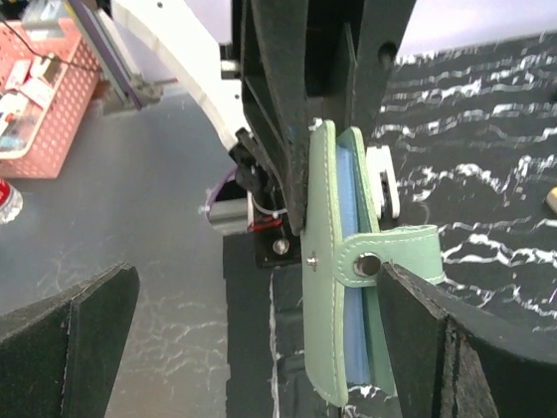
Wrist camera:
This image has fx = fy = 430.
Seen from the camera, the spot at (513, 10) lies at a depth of 71.1 centimetres.
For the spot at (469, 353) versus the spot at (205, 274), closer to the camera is the spot at (469, 353).
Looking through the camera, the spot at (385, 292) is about 13.7 centimetres away.
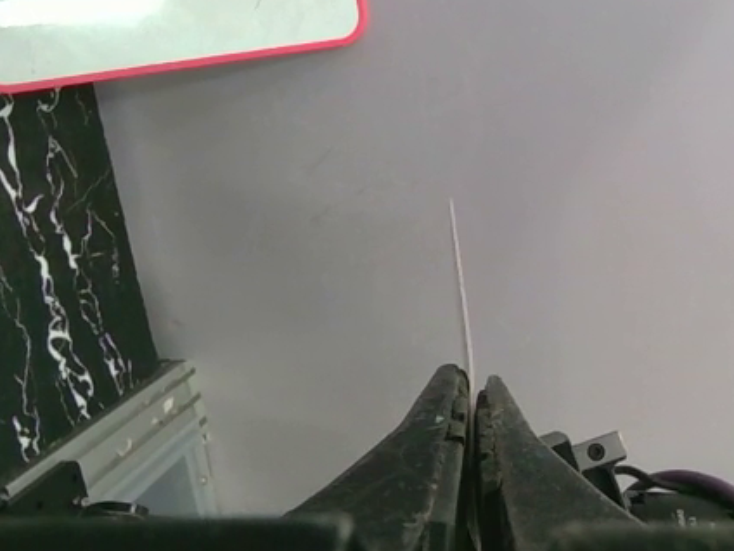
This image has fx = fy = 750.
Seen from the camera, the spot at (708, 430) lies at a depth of 66.6 centimetres.
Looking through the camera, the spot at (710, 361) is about 64.5 centimetres away.
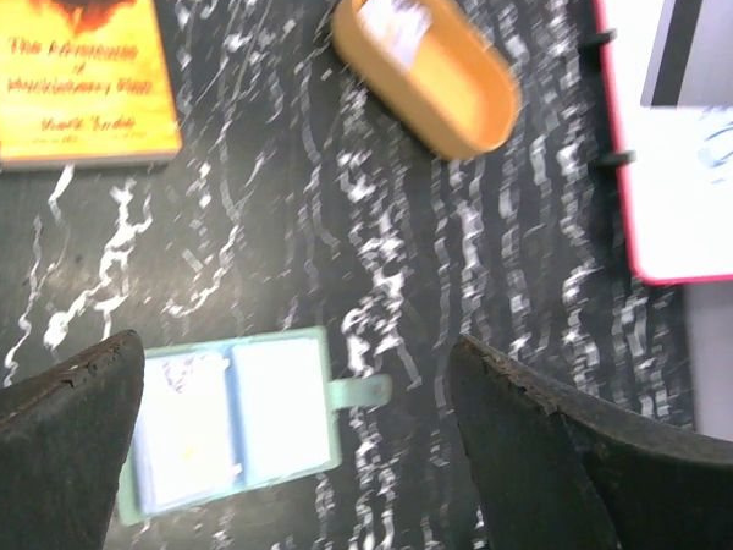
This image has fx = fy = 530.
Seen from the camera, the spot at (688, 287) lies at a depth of 75.1 centimetres.
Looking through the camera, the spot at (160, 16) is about 36.6 centimetres away.
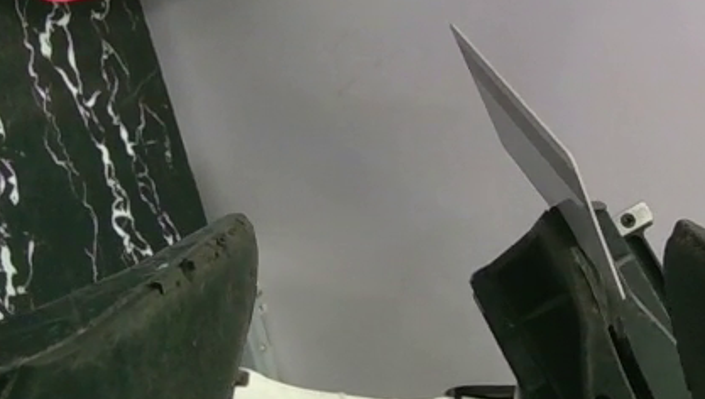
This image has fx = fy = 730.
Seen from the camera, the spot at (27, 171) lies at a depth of 63.4 centimetres.
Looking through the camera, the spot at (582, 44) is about 65.3 centimetres away.
